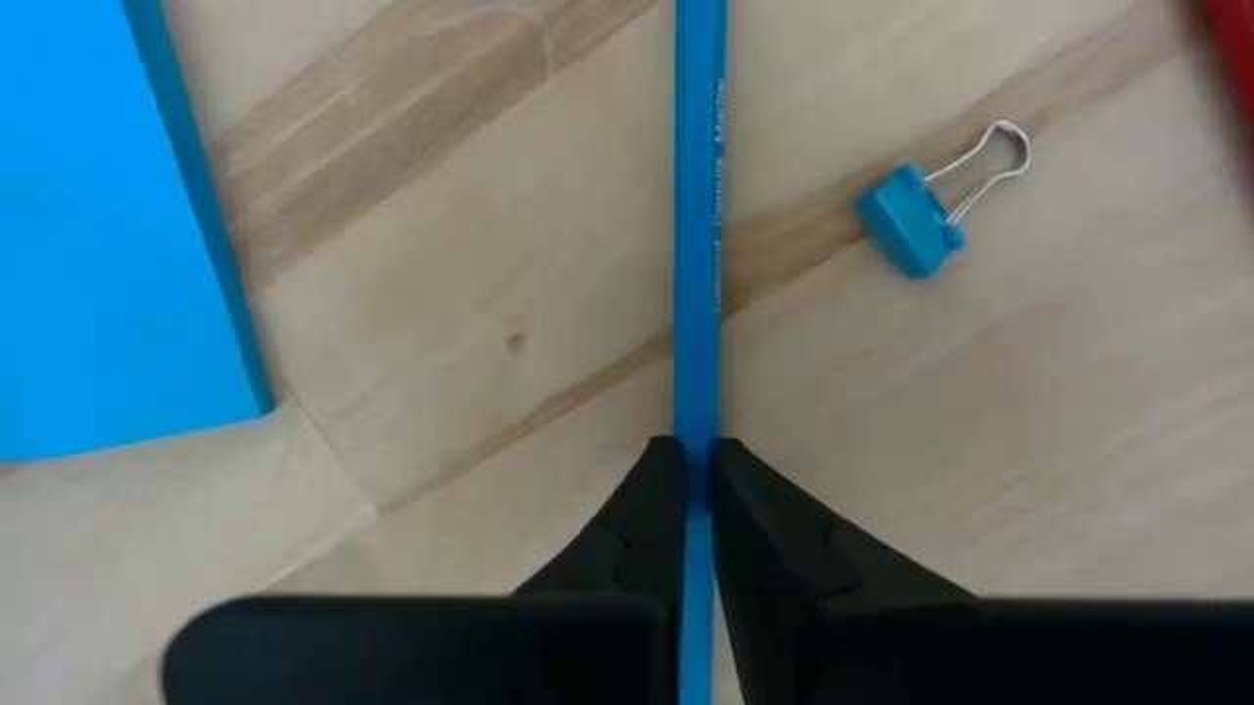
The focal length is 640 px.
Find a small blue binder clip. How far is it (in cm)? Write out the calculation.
Location: (912, 224)
Endpoints: (882, 246), (1028, 137)
Apparent size = sqrt((1028 - 882)**2 + (246 - 137)**2) = 182 px
True size ~ 2.6 cm
Distance = focal length * true size / apparent size = 640 * 2.6 / 182 = 9.1 cm
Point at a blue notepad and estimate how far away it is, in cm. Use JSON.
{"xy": [132, 369], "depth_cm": 10.8}
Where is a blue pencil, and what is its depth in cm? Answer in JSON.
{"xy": [702, 241], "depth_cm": 9.8}
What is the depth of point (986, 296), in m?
0.099
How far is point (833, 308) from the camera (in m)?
0.102
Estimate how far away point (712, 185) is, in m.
0.096
